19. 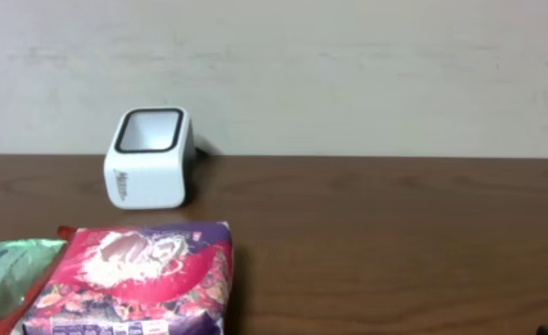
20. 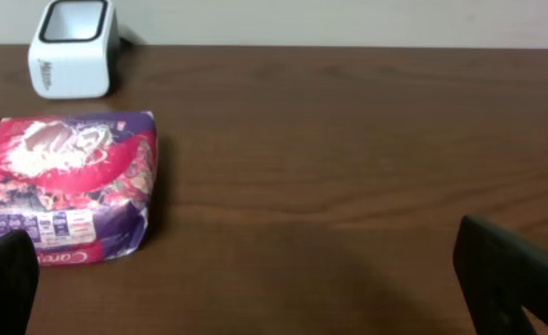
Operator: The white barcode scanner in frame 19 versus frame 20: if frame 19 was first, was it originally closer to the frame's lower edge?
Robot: yes
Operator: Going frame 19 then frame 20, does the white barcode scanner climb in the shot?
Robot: yes
